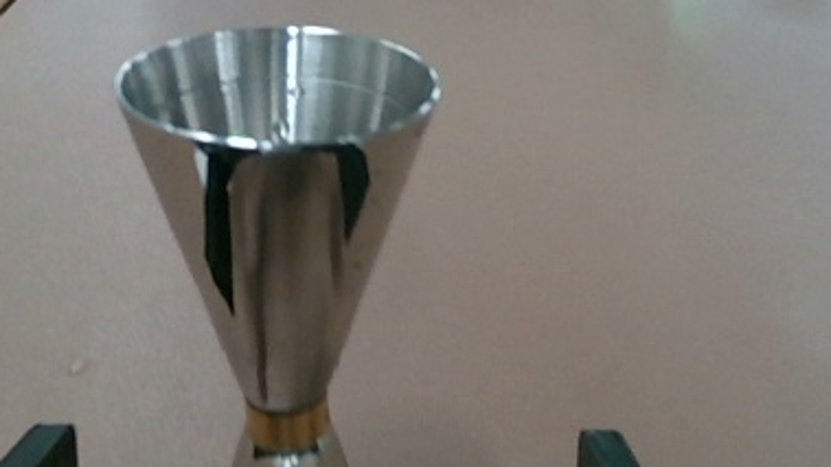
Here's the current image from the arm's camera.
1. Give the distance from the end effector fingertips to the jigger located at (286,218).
7.1 centimetres.
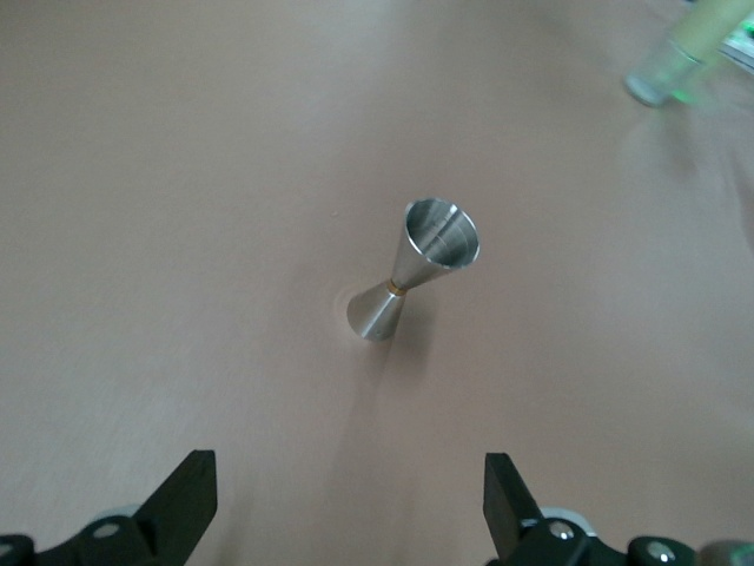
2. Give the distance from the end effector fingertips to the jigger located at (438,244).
15.8 centimetres.
